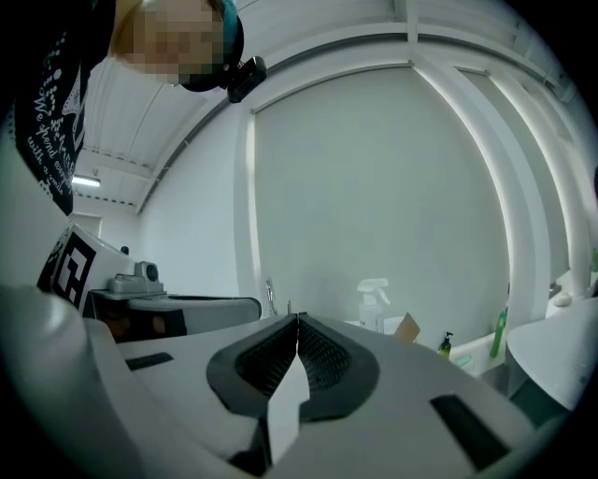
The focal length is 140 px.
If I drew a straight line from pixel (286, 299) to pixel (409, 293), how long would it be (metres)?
0.681 m
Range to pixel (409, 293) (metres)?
0.579 m
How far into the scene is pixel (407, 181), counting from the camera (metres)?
0.606 m
